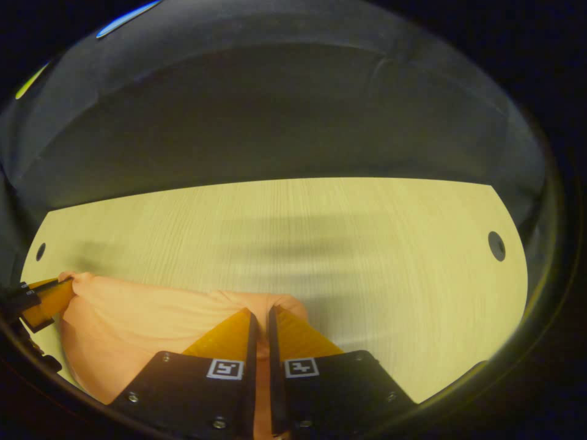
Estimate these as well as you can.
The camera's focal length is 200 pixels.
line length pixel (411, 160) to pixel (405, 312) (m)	0.25
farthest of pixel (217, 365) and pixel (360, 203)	pixel (360, 203)
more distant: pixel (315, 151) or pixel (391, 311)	pixel (315, 151)
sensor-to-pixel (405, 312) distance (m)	0.17
